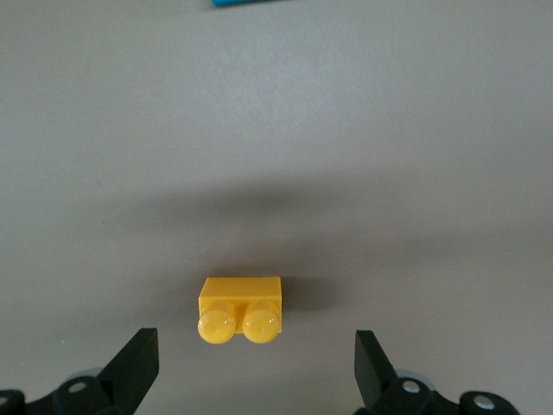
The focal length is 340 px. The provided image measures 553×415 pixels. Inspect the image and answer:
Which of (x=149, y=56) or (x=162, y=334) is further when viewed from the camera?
(x=162, y=334)

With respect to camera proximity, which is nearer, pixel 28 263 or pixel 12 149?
pixel 12 149

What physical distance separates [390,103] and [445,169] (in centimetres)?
7.1

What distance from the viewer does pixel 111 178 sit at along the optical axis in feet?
0.858

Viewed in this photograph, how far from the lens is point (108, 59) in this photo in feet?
0.796

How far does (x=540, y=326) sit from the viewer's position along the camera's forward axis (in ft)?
1.020

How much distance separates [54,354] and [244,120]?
0.262 m

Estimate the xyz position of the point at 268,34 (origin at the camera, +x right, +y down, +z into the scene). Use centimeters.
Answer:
(-0.8, -13.0, 24.4)

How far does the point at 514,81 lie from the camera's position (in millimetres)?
261

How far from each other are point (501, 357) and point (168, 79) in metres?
0.384

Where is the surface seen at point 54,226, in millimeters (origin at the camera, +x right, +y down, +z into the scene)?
(-182, 13, 268)

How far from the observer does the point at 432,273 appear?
0.294 m

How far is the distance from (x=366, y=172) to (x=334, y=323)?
13.7 centimetres

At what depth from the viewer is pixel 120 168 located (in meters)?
0.260

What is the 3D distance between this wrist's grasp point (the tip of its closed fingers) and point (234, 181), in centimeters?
13.7

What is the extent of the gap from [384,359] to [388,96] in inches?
8.00

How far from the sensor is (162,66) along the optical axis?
245 millimetres

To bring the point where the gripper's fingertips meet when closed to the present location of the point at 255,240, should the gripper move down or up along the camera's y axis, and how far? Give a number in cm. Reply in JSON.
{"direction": "up", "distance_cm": 3.8}

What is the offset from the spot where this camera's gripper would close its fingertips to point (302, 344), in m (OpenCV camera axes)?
(0.032, 0.059, 0.139)

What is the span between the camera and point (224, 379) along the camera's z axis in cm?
30.7

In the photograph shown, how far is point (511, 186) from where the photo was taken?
0.279 meters

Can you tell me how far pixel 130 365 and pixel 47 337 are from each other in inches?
8.95

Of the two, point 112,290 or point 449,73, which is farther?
point 112,290

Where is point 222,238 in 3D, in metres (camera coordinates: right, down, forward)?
(-0.047, 0.022, 0.277)

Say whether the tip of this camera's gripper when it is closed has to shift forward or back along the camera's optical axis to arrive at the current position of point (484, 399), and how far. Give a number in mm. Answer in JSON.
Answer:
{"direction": "back", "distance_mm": 69}
